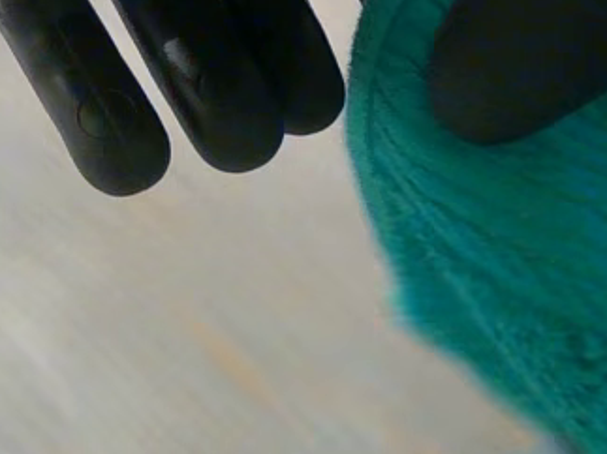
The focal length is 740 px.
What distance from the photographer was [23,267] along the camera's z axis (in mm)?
637

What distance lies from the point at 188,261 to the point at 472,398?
0.782 ft

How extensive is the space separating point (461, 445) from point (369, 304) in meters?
0.112

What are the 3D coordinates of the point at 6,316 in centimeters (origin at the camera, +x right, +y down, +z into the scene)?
(-24.9, 7.4, 62.8)

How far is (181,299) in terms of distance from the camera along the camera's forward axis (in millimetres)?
578

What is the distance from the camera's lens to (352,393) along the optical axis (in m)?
0.515

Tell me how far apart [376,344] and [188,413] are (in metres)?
0.149

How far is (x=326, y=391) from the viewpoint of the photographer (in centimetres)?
52.1

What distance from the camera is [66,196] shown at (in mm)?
642

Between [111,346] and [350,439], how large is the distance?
0.205 m

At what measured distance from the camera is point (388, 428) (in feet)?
1.641

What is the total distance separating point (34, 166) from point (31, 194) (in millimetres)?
27

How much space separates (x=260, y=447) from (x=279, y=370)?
0.054 m

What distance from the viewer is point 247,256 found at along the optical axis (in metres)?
0.570

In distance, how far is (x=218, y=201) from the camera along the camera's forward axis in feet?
1.942

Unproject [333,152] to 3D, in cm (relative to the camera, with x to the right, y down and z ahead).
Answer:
(2.4, -5.8, 57.2)

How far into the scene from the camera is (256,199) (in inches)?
22.90

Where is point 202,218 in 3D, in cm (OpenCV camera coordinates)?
(-8.1, -0.7, 59.2)
